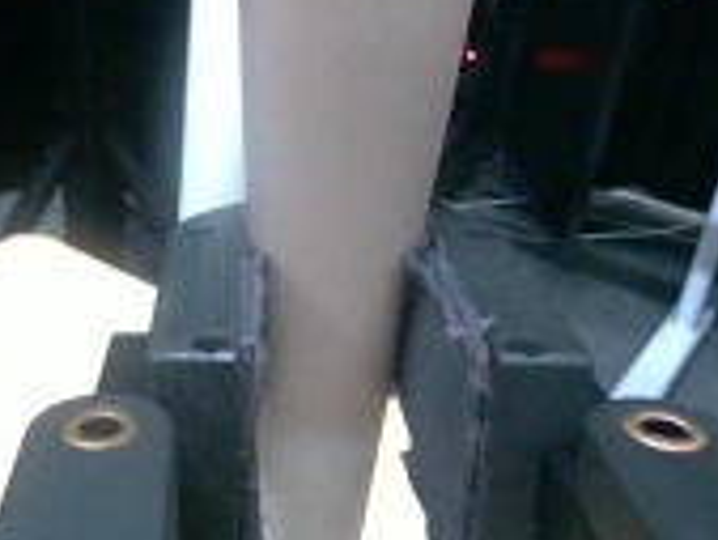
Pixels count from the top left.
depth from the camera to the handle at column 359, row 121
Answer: Approx. 0.081m.
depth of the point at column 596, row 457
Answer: Approx. 0.072m.
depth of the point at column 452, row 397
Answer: Approx. 0.083m.
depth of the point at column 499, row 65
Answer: Approx. 2.167m.
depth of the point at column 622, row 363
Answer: Approx. 1.682m.
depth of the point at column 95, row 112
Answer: Approx. 1.382m.
